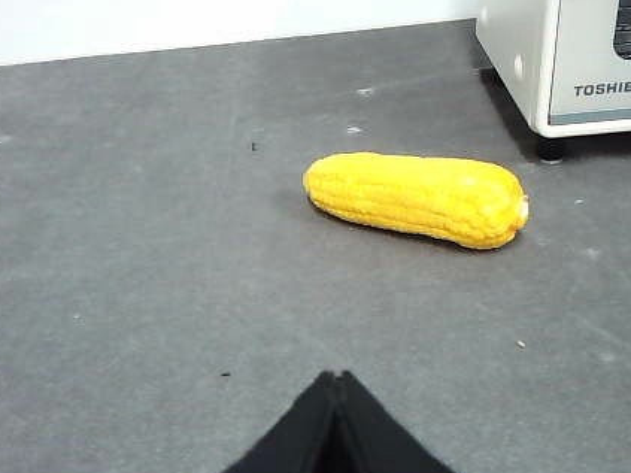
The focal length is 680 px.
The gripper tips — how far from the elongated bumpy yellow-orange vegetable @ (470, 203)?

about 237 mm

